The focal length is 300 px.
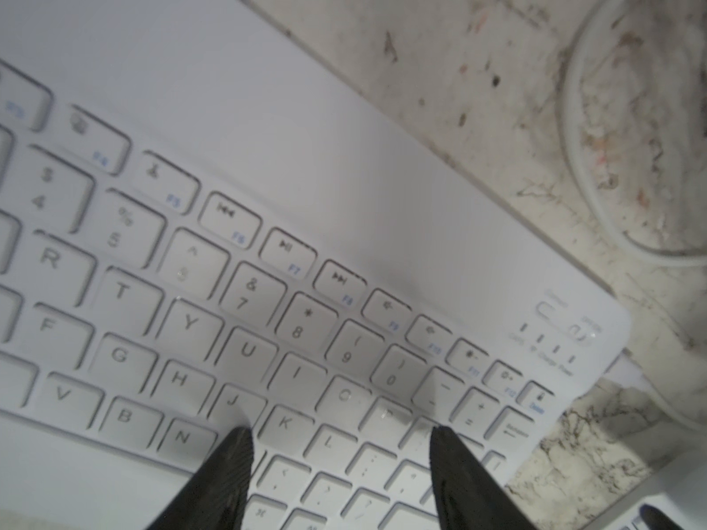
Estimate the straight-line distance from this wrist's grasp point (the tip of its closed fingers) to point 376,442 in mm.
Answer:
15

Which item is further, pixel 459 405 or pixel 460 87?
pixel 459 405

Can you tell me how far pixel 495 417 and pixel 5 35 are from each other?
162 millimetres

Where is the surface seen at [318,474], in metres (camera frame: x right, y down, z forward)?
(-0.012, 0.067, 0.100)

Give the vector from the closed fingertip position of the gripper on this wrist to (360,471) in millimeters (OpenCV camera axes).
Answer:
(7, 16, 9)

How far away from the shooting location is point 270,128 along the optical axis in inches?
2.86

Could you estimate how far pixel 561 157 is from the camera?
90mm

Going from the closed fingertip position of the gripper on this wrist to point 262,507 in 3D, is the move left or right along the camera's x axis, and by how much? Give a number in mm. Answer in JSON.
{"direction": "left", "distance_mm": 27}

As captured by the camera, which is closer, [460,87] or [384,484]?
[460,87]

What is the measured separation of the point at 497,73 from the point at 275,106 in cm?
5.8

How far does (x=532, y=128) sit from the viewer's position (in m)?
0.09

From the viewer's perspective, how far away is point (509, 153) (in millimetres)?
87

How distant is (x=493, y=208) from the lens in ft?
0.29

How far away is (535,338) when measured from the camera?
0.10 meters

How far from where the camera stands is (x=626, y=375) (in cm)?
11.8

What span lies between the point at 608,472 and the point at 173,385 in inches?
6.88

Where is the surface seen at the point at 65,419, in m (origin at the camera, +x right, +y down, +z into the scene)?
(-0.083, 0.041, 0.080)

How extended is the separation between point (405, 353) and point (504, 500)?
39mm

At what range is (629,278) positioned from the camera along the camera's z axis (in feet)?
0.35

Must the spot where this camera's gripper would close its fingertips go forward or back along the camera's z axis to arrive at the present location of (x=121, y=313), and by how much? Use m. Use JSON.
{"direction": "back", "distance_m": 0.019}

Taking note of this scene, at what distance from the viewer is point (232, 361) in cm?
8.4

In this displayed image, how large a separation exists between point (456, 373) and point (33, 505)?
0.14 meters

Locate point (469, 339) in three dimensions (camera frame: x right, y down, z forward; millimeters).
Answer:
(37, 22, 97)

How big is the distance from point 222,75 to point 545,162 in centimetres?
9.0

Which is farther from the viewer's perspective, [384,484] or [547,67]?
[384,484]
